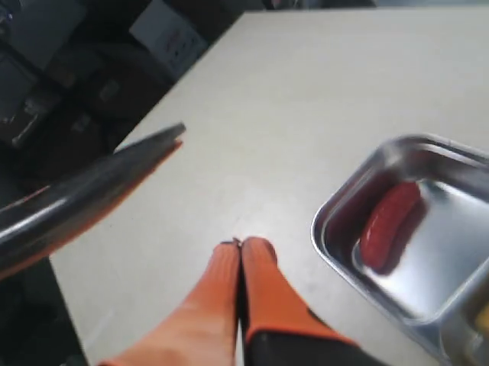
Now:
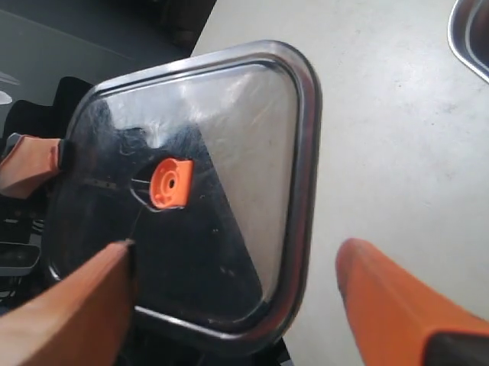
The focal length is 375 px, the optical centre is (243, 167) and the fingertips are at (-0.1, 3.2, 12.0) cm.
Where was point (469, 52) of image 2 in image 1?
[324, 250]
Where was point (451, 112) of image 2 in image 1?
[311, 291]
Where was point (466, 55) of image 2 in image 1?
[322, 251]
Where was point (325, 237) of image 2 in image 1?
out of view
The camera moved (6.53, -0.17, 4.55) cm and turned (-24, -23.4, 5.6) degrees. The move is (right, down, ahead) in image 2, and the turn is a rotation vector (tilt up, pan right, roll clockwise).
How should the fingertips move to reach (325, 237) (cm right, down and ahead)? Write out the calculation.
In image 1: out of view, so can't triangulate
Depth ≈ 37.1 cm
Right of the camera = (x - centre x) * depth / focal length = (325 - 243) * 37.1 / 375 = 8.1 cm
Down from the camera = (y - centre y) * depth / focal length = (237 - 167) * 37.1 / 375 = 6.9 cm
From the fingertips = (right, down, depth) - fingertips = (8.1, 6.9, 37.1) - (-0.1, 3.2, 12.0) = (8.2, 3.7, 25.1) cm
Would closing now pinch that exact spot? no
